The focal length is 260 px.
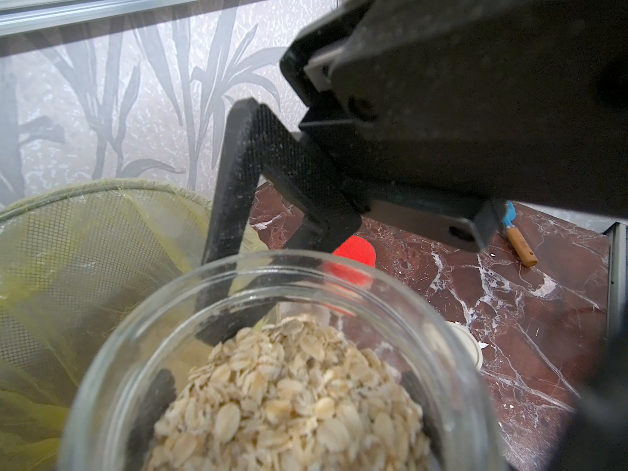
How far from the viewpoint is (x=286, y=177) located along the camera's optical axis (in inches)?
3.84

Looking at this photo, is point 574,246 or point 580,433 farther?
point 574,246

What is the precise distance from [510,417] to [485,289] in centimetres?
19.9

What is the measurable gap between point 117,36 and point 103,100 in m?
0.086

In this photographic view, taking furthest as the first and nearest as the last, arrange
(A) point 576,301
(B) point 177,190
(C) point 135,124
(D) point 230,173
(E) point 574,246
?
(E) point 574,246, (A) point 576,301, (C) point 135,124, (B) point 177,190, (D) point 230,173

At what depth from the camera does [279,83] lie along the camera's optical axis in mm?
647

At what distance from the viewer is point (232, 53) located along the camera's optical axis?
51.1 centimetres

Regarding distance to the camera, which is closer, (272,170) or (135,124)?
(272,170)

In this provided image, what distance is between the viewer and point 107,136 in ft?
1.287

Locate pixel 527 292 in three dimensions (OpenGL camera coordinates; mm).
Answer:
(387, -97, -515)

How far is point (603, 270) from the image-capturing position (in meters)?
0.556

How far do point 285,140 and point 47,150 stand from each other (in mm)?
446

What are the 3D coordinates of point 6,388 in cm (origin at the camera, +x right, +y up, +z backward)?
(-27.7, -12.9, -21.6)

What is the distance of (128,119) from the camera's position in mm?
407

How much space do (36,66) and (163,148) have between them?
0.190m

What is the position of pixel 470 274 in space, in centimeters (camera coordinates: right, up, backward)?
(29.8, -7.0, -53.6)

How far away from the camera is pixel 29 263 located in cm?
22.1

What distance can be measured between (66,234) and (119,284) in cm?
8.0

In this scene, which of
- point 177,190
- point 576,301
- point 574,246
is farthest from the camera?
point 574,246

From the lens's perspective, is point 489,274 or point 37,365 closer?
point 37,365

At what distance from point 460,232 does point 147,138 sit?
521 mm

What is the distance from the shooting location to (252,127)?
0.279 feet

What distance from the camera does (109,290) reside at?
28.7 centimetres
